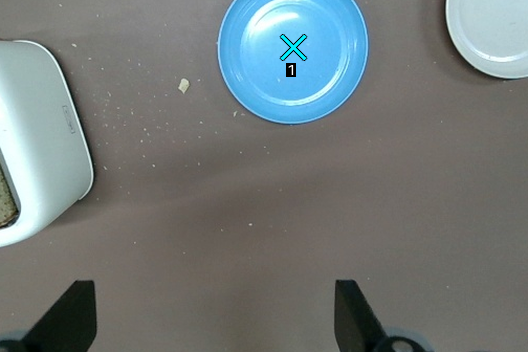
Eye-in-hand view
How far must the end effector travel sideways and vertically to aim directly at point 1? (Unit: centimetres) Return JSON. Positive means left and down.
{"left_cm": -7.8, "down_cm": -14.6}
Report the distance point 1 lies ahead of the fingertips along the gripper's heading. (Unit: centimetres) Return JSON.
{"answer_cm": 40.0}
